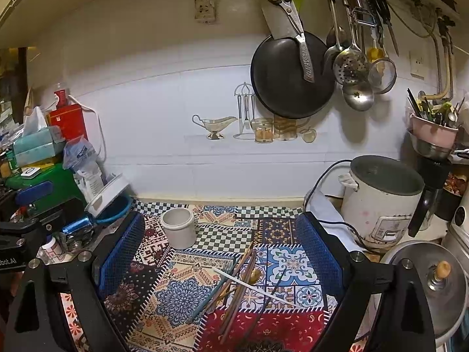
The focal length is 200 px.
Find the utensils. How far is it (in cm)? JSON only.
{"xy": [241, 284], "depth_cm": 40.2}
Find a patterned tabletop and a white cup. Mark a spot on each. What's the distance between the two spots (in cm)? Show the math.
Patterned tabletop: at (175, 303), depth ≈ 36.0 cm
White cup: at (179, 226), depth ≈ 49.1 cm
Gap in the image plane ≈ 15.1 cm
Depth gap = 49.1 - 36.0 = 13.1 cm
Distance = sqrt(gap in the image plane^2 + depth gap^2) = sqrt(15.1^2 + 13.1^2) = 20.0 cm
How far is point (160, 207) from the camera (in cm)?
71.1
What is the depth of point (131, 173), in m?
0.718
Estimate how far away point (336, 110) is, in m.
0.518
